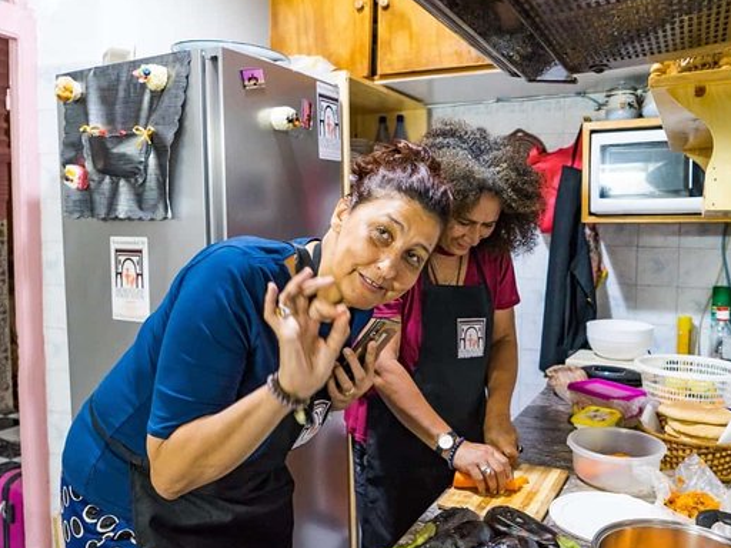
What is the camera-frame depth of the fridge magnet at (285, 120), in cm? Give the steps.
Edges: (269, 118), (299, 118)
Actual span parallel to the image plane ~ 8.6 cm
Apparent span = 299 - 269 = 30 px
Focal length ~ 620 px
Depth = focal length * actual span / apparent span = 620 * 8.6 / 30 = 177.7 cm
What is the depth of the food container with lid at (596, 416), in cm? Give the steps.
Edges: (569, 418), (622, 417)
Actual span parallel to the image plane ~ 13.2 cm
Apparent span = sqrt((622 - 569)**2 + (418 - 417)**2) = 53 px
Depth = focal length * actual span / apparent span = 620 * 13.2 / 53 = 154.4 cm
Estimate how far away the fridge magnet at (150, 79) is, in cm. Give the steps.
Edges: (132, 75), (169, 75)
Actual span parallel to the image plane ~ 9.4 cm
Apparent span = 169 - 132 = 37 px
Depth = focal length * actual span / apparent span = 620 * 9.4 / 37 = 157.5 cm
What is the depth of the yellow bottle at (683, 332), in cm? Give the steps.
Edges: (685, 314), (684, 354)
Actual span parallel to the image plane ~ 17.3 cm
Apparent span = sqrt((685 - 684)**2 + (354 - 314)**2) = 40 px
Depth = focal length * actual span / apparent span = 620 * 17.3 / 40 = 268.1 cm
